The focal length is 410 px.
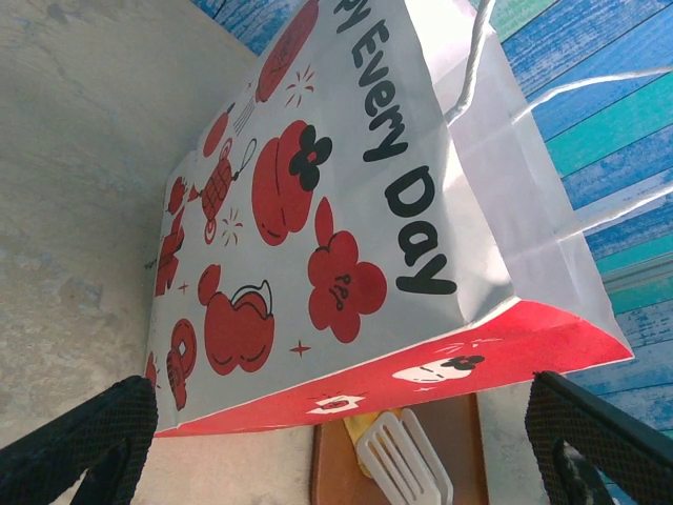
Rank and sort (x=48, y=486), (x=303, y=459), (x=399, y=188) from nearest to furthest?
(x=48, y=486) → (x=399, y=188) → (x=303, y=459)

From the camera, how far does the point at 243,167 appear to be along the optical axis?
22.2 centimetres

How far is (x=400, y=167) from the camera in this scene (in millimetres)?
138

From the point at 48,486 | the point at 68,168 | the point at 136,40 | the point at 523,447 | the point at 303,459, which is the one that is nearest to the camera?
the point at 48,486

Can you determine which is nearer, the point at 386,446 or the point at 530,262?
the point at 530,262

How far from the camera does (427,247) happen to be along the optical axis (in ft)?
0.415

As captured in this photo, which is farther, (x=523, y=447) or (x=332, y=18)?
(x=523, y=447)

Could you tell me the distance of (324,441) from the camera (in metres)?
0.365

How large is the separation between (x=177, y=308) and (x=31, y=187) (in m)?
0.142

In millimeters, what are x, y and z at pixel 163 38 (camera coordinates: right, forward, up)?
(-183, 424, 224)

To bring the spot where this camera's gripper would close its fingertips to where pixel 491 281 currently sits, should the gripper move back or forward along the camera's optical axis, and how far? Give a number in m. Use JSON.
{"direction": "forward", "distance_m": 0.020}

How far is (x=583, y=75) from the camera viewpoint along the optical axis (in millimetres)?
554

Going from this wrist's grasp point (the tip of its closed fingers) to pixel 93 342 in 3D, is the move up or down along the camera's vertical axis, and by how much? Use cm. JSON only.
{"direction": "down", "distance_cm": 2.7}

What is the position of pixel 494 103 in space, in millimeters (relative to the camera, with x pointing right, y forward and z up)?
(96, 250, 91)

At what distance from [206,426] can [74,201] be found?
0.191 meters

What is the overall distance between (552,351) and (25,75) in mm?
397

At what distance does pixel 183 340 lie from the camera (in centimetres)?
23.8

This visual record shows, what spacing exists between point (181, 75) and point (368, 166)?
1.173 feet

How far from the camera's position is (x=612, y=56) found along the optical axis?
1.746 ft

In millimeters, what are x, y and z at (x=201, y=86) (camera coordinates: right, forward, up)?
(-146, 436, 177)

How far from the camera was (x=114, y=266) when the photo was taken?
301 millimetres

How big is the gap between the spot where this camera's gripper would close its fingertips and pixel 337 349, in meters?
0.055

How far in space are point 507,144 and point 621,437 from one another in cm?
20.7

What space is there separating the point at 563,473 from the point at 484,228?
6.4 centimetres

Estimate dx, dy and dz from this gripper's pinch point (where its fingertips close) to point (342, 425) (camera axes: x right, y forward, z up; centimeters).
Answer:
(0.3, 29.0, -12.9)

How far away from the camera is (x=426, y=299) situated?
0.126 m

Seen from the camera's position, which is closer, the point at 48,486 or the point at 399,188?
the point at 48,486
